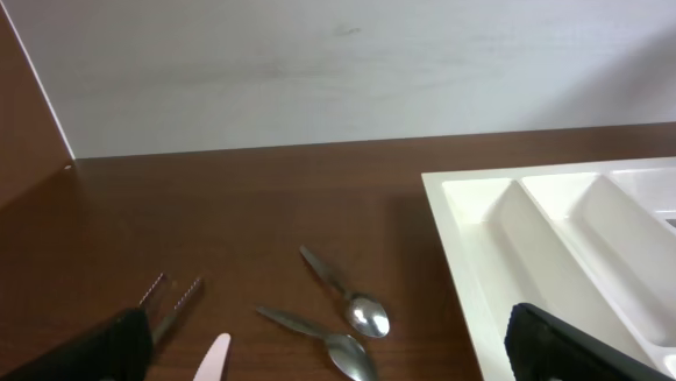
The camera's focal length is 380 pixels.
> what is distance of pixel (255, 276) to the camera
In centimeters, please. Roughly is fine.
Somewhere near 36 centimeters.
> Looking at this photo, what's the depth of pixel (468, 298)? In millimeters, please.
Depth: 253 millimeters.
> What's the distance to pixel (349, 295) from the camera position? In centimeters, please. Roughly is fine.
That's 32 centimeters.
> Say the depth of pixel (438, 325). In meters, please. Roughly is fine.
Approximately 0.29 meters.
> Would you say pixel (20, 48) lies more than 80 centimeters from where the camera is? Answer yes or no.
no
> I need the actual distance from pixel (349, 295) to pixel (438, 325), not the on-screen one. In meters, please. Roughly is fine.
About 0.08 meters apart.
